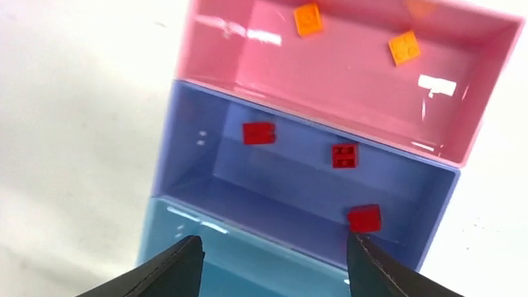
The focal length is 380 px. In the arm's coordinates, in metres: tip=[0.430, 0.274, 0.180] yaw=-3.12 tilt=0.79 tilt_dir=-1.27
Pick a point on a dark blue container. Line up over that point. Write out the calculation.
Dark blue container: pixel (219, 180)
Where the gripper would land: (330, 196)
Gap right in the picture ≈ -0.088 m
Gap up in the picture ≈ 0.011 m
Picture right, in the arm's axes = (cos(yaw), sin(yaw)) = (cos(-3.12), sin(-3.12)) = (-1.000, -0.022)
Picture up, in the arm's axes = (-sin(yaw), cos(yaw)) = (0.022, -1.000)
Move = gap right * picture right + gap up * picture up = -0.088 * (-1.000, -0.022) + 0.011 * (0.022, -1.000) = (0.088, -0.009) m
Target = tip + move = (0.430, 0.274) + (0.088, -0.009) = (0.518, 0.265) m
Length of the move = sqrt(0.088^2 + (-0.009)^2) = 0.088 m
Lined up before the move (within 0.02 m)? 0.088 >= 0.02, so no
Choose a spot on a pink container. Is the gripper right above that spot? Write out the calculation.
Pink container: pixel (476, 105)
Where the gripper would land: (330, 196)
Gap right in the picture ≈ 0.087 m
Gap up in the picture ≈ 0.058 m
Picture right, in the arm's axes = (cos(yaw), sin(yaw)) = (cos(-3.12), sin(-3.12)) = (-1.000, -0.022)
Picture up, in the arm's axes = (-sin(yaw), cos(yaw)) = (0.022, -1.000)
Move = gap right * picture right + gap up * picture up = 0.087 * (-1.000, -0.022) + 0.058 * (0.022, -1.000) = (-0.086, -0.060) m
Target = tip + move = (0.430, 0.274) + (-0.086, -0.060) = (0.344, 0.214) m
Length of the move = sqrt((-0.086)^2 + (-0.060)^2) = 0.105 m
Lined up (within 0.02 m)? 0.105 >= 0.02, so no
